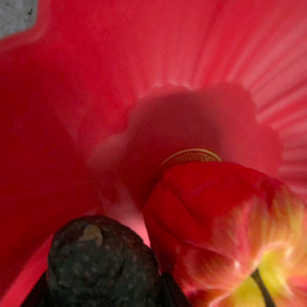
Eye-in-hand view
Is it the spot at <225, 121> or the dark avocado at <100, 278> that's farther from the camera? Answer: the spot at <225, 121>
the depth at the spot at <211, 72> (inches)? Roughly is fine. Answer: 5 in
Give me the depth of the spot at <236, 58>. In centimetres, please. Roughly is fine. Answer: 13 cm
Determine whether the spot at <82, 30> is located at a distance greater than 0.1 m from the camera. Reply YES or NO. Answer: NO
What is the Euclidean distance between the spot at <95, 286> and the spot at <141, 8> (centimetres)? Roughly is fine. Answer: 10 cm
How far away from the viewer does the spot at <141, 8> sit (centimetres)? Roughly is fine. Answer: 8 cm
